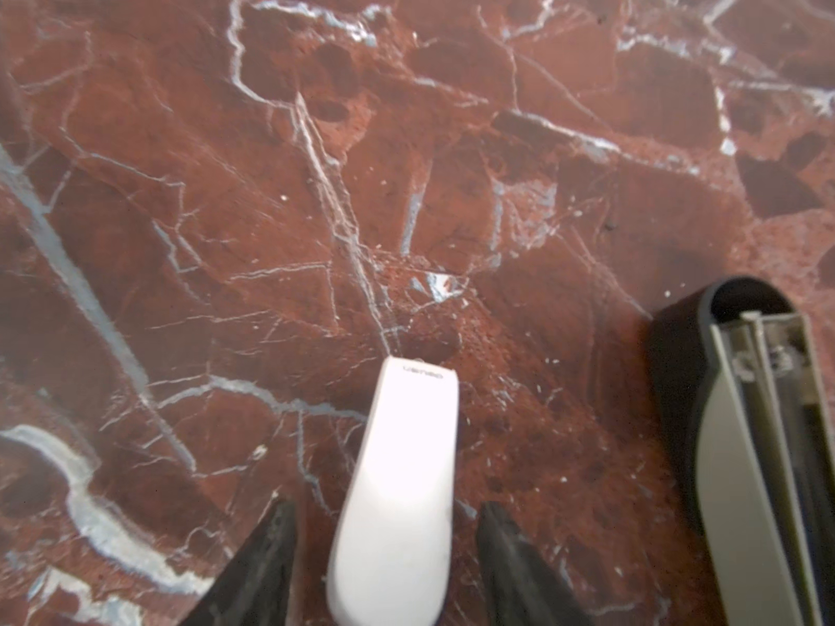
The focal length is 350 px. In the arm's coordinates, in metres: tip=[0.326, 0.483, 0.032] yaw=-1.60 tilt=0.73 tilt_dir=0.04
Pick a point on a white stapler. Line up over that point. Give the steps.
White stapler: pixel (398, 476)
Going straight down, the gripper lands at: (378, 517)
Offset right in the picture ≈ 0.005 m
Offset up in the picture ≈ 0.012 m
Picture right, in the arm's axes = (cos(yaw), sin(yaw)) = (cos(-1.60), sin(-1.60)) = (-0.029, -1.000)
Picture up, in the arm's axes = (-sin(yaw), cos(yaw)) = (1.000, -0.029)
Move = offset right × picture right + offset up × picture up = 0.005 × (-0.029, -1.000) + 0.012 × (1.000, -0.029) = (0.012, -0.005) m
Goal = tip + move = (0.326, 0.483) + (0.012, -0.005) = (0.338, 0.478) m
Distance to move = √(0.012² + (-0.005)²) = 0.013 m
Already lined up (within 0.02 m)? 0.013 < 0.02, so yes
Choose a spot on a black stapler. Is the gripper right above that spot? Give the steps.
Black stapler: pixel (762, 460)
Going straight down, the gripper lands at: (378, 517)
Offset right in the picture ≈ 0.096 m
Offset up in the picture ≈ 0.014 m
Picture right, in the arm's axes = (cos(yaw), sin(yaw)) = (cos(-1.60), sin(-1.60)) = (-0.029, -1.000)
Picture up, in the arm's axes = (-sin(yaw), cos(yaw)) = (1.000, -0.029)
Move = offset right × picture right + offset up × picture up = 0.096 × (-0.029, -1.000) + 0.014 × (1.000, -0.029) = (0.011, -0.096) m
Goal = tip + move = (0.326, 0.483) + (0.011, -0.096) = (0.337, 0.387) m
Distance to move = √(0.011² + (-0.096)²) = 0.097 m
Lined up (within 0.02 m)? 0.097 ≥ 0.02, so no
